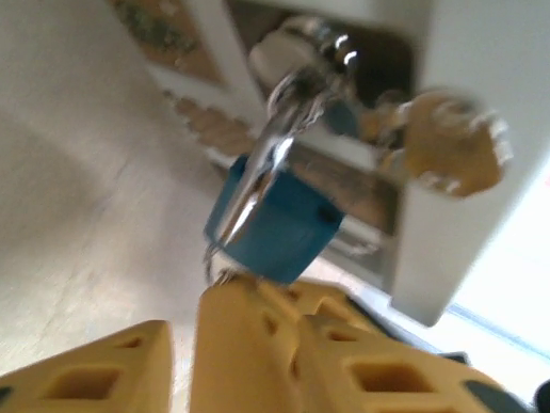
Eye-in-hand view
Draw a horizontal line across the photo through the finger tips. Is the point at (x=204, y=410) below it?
Yes
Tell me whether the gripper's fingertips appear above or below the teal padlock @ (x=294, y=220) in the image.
Below
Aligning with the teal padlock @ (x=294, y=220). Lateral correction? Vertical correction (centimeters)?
Right 1.3 centimetres and up 2.7 centimetres
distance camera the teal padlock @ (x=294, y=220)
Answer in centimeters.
About 8.7 centimetres
